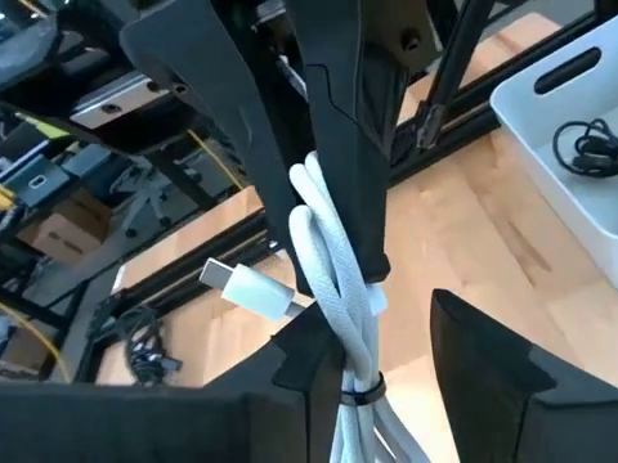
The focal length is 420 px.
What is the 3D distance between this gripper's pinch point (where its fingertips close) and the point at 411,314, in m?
0.254

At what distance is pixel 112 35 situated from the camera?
0.445ft

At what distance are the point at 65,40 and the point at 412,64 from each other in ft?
0.334

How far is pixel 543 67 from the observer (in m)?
0.323

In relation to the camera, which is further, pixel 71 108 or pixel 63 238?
pixel 63 238

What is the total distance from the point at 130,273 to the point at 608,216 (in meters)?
0.674

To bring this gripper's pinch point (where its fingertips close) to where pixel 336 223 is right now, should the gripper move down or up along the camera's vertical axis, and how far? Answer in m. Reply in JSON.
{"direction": "up", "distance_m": 0.022}

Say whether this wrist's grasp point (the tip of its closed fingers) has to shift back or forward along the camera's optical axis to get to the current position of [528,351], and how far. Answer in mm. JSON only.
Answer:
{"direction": "back", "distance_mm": 41}

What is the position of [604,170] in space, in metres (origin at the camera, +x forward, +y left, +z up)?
(0.306, -0.233, 0.049)

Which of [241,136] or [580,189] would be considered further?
[580,189]

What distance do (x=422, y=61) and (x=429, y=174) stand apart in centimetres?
33.2

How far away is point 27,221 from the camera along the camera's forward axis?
1917mm

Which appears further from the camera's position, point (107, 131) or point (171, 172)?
point (171, 172)

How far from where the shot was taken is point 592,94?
33.4 cm

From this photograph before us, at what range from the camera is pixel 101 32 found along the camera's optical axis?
133mm

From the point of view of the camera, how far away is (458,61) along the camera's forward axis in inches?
14.98

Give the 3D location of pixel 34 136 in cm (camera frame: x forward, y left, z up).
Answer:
(202.7, 124.6, 43.2)

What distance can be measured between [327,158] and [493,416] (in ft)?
0.211

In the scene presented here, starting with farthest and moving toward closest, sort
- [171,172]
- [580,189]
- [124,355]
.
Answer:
[171,172] → [124,355] → [580,189]

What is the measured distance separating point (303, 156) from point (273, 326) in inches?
13.72

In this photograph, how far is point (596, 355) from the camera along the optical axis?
244mm

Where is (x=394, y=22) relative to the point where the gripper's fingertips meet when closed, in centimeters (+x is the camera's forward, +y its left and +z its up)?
(0.4, -0.2, 7.7)

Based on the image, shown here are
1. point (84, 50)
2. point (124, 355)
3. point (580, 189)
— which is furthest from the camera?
point (124, 355)

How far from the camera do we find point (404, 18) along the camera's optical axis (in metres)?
0.111

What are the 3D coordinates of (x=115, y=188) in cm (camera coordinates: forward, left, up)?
(338.7, 148.8, 33.4)

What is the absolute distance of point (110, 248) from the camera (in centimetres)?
350.9

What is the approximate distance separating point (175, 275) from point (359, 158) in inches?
21.47
